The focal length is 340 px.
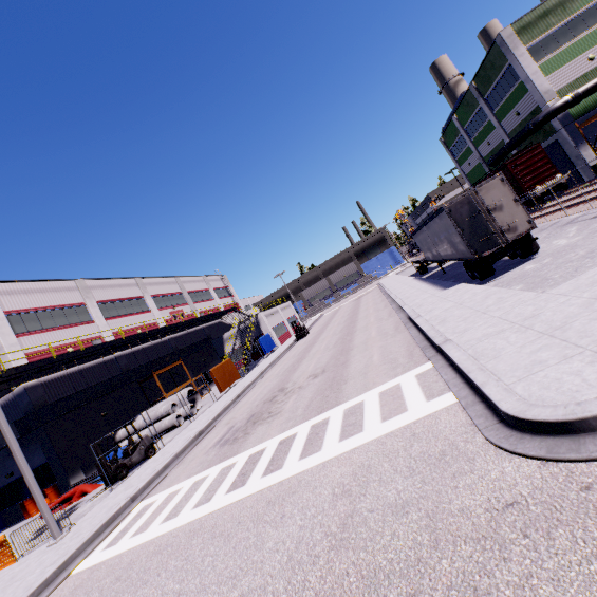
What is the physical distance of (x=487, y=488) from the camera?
13.8ft

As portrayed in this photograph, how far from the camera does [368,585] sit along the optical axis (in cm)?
382

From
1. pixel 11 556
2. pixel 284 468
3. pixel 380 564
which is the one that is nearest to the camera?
pixel 380 564

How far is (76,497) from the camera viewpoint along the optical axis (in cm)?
1731

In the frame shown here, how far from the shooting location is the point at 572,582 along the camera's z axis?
2.87m

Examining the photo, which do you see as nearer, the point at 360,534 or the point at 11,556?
the point at 360,534

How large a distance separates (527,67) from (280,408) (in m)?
35.3

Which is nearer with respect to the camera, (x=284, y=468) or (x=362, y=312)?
(x=284, y=468)

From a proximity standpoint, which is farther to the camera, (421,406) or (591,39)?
(591,39)

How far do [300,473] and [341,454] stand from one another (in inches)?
38.6

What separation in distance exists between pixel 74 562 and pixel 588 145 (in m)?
41.2

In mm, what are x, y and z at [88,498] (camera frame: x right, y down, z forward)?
(-10391, 9827, 16645)

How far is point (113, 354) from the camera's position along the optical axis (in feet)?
89.6

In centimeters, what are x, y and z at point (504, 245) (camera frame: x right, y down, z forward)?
(938, -243, 1574)

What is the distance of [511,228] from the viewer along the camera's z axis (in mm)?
14915

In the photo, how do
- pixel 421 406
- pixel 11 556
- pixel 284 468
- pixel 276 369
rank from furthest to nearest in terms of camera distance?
1. pixel 276 369
2. pixel 11 556
3. pixel 284 468
4. pixel 421 406

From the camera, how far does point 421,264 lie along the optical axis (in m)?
35.4

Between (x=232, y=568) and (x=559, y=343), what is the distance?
21.2ft

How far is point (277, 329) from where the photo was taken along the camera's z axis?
153 feet

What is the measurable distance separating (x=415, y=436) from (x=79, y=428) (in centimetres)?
2522

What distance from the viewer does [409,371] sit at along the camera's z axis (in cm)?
949

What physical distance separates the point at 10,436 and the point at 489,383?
1483cm

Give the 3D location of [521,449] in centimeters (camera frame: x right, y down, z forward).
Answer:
(278, 188, 441)
